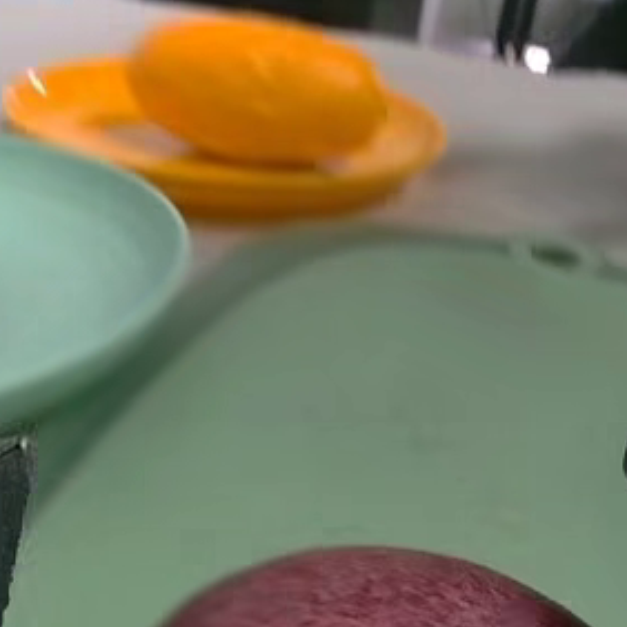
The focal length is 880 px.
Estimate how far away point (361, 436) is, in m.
0.206
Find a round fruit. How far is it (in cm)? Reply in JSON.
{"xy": [247, 87], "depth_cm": 34.6}
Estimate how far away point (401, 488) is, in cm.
19.0
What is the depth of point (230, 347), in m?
0.236
